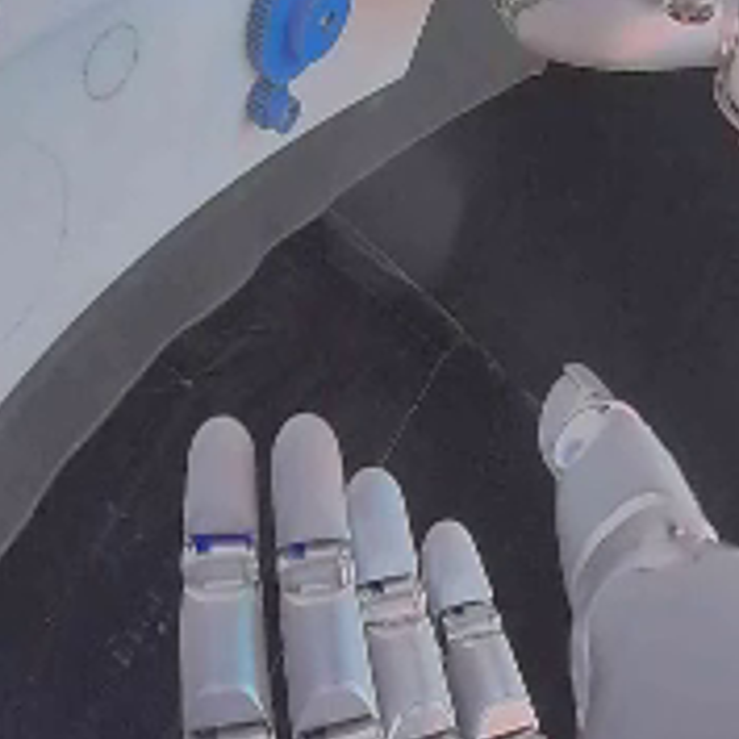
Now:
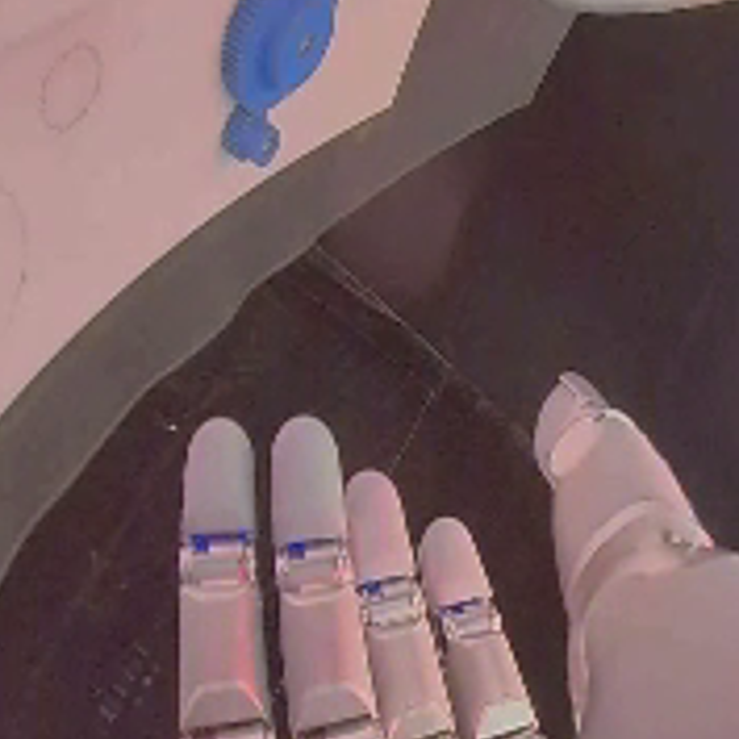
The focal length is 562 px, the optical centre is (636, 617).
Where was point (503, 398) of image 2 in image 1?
[512, 363]
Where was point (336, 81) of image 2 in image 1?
[352, 54]
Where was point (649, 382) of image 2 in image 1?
[658, 349]
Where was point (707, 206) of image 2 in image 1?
[719, 178]
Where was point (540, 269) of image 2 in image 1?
[552, 235]
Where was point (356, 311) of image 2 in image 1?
[370, 272]
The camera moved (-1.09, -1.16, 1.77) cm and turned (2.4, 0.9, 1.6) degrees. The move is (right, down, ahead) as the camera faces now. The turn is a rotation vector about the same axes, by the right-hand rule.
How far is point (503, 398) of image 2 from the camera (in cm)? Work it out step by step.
Same point in image 1: (512, 363)
Lens distortion: too large to triangulate
Depth ≈ 103.6 cm
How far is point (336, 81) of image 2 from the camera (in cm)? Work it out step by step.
Same point in image 1: (352, 54)
Lens distortion: too large to triangulate
Depth ≈ 23.3 cm
